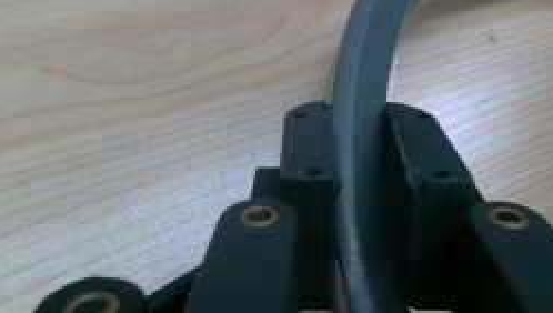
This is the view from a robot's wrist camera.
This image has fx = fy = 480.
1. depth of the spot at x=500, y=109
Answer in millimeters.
161 millimeters.
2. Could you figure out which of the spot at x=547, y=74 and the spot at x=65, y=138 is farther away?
The spot at x=547, y=74.
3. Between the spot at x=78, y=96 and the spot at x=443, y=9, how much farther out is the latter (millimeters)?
27 millimeters.
